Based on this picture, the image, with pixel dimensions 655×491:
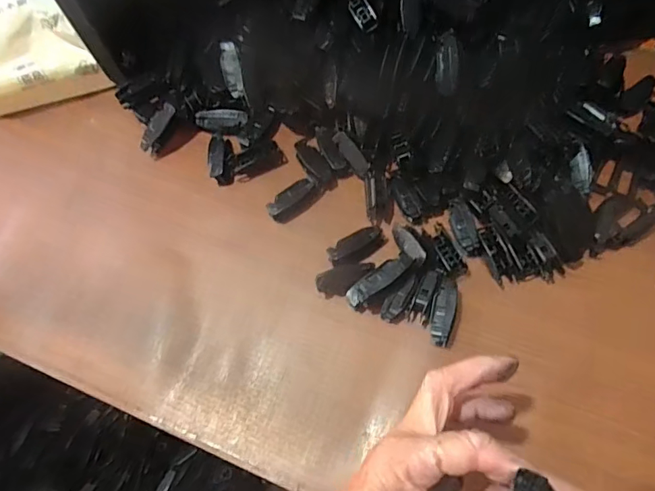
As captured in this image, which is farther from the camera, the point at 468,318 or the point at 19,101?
the point at 19,101

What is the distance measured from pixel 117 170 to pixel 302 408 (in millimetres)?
284

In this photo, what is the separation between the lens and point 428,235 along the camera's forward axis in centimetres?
38.2

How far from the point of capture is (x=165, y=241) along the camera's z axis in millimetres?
409

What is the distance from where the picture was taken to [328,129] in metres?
0.42

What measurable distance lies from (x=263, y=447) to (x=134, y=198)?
0.811 feet

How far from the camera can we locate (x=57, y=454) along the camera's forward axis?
0.75 meters

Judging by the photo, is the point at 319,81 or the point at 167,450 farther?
the point at 167,450

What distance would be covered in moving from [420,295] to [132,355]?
8.89 inches

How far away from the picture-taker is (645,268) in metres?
0.37

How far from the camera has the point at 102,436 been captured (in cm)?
76.4

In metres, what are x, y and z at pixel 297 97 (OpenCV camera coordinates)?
(-0.026, -0.131, 0.416)

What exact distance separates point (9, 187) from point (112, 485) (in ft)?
1.67

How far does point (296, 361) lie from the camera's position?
35.7cm

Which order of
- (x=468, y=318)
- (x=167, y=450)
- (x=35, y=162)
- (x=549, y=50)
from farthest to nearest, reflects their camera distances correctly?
(x=167, y=450), (x=35, y=162), (x=549, y=50), (x=468, y=318)

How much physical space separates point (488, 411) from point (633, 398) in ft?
0.50

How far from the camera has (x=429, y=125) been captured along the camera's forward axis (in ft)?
1.26

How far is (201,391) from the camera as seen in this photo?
355 mm

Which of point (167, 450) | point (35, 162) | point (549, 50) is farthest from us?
point (167, 450)

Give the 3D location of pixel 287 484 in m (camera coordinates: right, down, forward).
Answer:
(-0.027, 0.165, 0.325)

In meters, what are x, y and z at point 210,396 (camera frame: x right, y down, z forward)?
(-0.086, 0.112, 0.352)

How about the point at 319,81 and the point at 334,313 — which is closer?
the point at 334,313

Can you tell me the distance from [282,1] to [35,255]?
11.76 inches
